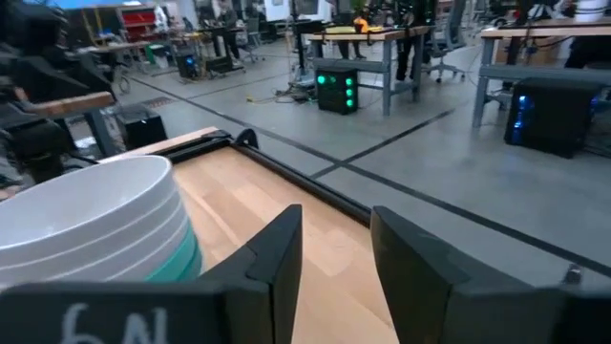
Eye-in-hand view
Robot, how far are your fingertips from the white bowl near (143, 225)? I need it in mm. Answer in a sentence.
I'd put it at 177 millimetres.
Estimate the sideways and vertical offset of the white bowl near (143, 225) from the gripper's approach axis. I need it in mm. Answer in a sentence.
Move 131 millimetres left and 61 millimetres down.
